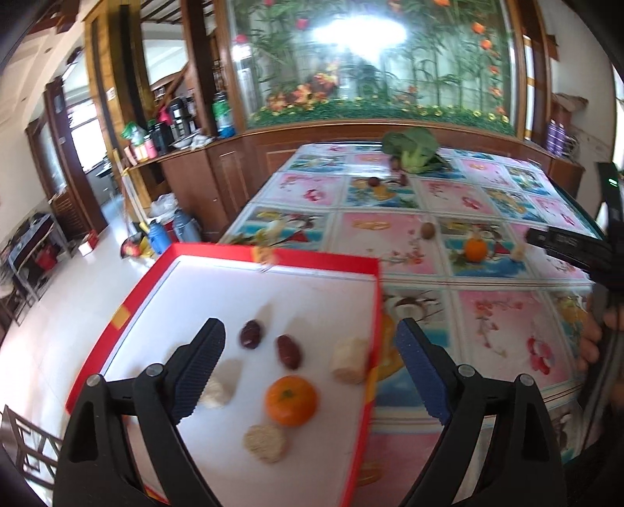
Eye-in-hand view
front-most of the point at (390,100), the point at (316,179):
The point at (316,179).
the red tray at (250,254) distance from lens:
10 in.
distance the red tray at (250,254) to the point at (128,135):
72 in.
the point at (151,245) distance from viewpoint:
56 in.
